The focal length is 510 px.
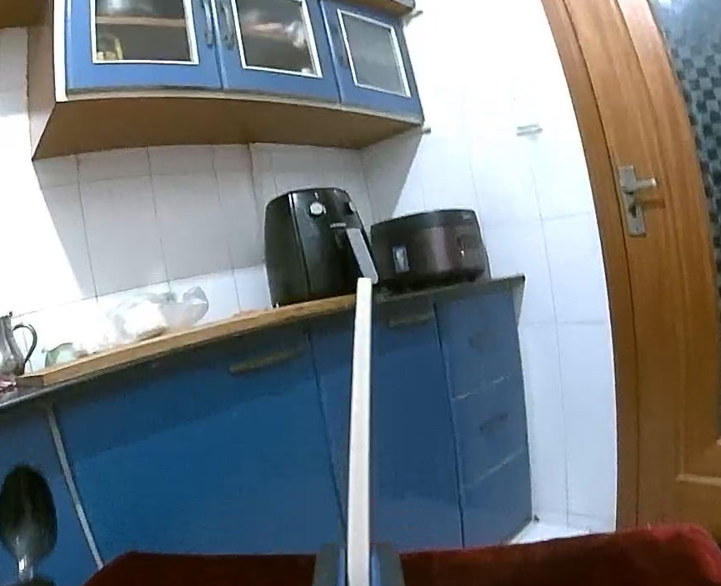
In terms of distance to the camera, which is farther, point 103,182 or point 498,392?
point 498,392

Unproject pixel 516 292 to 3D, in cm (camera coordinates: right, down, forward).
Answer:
(45.3, -1.6, 146.0)

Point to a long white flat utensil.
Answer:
(359, 434)

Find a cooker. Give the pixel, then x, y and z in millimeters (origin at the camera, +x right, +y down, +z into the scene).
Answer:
(434, 247), at (195, -126, 1355)

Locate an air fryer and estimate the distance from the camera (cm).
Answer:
(314, 242), 120.2 cm

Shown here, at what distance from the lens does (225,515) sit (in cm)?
74.8

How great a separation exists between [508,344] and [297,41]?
3.352ft

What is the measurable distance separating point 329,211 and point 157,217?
44.8 cm

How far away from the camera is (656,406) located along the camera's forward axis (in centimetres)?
118.6

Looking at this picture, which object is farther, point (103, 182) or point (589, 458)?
point (589, 458)

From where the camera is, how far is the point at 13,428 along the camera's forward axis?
0.55 metres

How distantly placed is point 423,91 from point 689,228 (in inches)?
35.83

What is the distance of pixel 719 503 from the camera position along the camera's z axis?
1.03 meters

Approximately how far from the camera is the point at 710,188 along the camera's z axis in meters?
1.05

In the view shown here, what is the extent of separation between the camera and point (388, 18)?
5.029 feet

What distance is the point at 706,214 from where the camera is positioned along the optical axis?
1061 mm

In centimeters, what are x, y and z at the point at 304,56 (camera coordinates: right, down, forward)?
(-14.0, -64.3, 126.1)

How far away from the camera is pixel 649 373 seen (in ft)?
3.93

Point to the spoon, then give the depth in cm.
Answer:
[26,518], 15.5 cm

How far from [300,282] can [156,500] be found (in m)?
0.64

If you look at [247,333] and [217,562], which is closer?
[217,562]
